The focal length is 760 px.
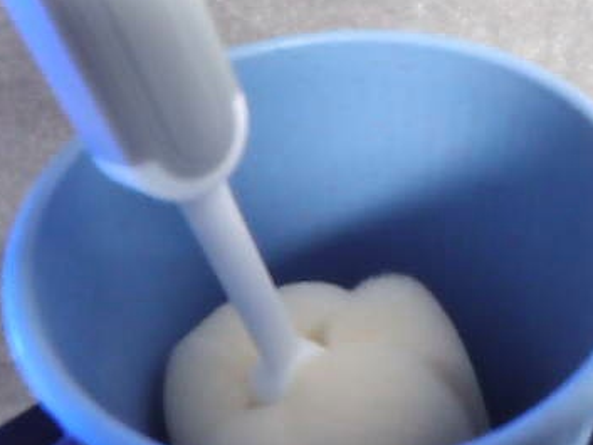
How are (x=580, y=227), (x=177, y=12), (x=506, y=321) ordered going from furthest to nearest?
(x=506, y=321)
(x=580, y=227)
(x=177, y=12)

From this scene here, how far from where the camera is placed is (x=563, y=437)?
0.073 metres

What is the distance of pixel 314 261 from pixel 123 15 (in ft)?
0.257

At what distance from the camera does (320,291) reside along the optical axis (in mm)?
118

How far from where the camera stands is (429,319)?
0.114 m

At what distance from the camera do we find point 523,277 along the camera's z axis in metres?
0.119

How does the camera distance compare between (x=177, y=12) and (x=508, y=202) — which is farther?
(x=508, y=202)

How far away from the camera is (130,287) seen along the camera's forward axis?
0.111 metres

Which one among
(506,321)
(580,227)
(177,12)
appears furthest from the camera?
(506,321)

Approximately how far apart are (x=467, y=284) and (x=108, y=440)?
77 millimetres

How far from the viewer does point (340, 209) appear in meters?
0.130

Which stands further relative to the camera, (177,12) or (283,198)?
(283,198)

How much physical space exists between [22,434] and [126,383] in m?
0.021

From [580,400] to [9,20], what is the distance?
5.47 inches

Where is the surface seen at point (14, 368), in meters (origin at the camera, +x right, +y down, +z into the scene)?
(-0.066, 0.034, 0.184)

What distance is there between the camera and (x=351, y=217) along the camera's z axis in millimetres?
131

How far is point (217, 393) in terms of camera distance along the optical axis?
0.107 metres

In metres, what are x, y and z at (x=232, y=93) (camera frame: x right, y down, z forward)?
(-0.006, -0.013, 0.076)

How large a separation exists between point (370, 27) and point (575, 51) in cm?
11.4

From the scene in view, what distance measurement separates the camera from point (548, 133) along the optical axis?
0.346 ft

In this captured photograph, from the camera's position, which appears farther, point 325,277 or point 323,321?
point 325,277

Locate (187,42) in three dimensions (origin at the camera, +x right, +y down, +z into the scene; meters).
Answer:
(-0.010, -0.016, 0.068)

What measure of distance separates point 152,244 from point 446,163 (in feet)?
0.157
